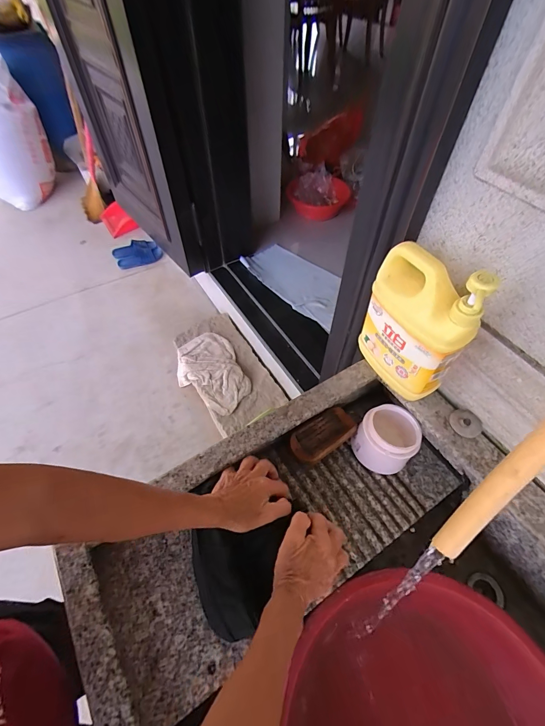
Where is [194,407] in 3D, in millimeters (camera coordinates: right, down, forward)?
(-311, 179, 1345)

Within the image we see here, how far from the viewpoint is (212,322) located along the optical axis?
4.929 feet

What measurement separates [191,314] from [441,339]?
1.401 metres

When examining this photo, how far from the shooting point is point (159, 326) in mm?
1644

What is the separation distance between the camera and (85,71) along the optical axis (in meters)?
1.303

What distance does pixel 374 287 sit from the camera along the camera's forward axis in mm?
488

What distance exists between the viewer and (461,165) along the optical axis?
0.393m

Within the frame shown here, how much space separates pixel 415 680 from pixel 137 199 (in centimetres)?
183.5

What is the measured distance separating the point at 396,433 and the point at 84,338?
61.04 inches

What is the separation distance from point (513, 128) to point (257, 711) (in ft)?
1.827

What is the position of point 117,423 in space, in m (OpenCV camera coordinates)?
(-0.610, 0.239, 1.327)

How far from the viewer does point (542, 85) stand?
28.3cm

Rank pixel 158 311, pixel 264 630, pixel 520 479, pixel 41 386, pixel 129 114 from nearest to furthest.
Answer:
pixel 520 479
pixel 264 630
pixel 129 114
pixel 41 386
pixel 158 311

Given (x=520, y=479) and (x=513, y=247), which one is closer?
(x=520, y=479)

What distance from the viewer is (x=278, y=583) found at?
0.368 meters

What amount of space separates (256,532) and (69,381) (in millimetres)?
1356

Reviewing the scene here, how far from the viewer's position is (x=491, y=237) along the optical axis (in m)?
0.394

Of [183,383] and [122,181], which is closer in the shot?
[183,383]

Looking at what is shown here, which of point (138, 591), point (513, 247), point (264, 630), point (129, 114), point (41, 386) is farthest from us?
point (41, 386)

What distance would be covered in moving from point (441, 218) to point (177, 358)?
48.06 inches

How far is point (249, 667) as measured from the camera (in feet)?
1.002

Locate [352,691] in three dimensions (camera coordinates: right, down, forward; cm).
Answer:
(11.6, 47.5, 48.8)
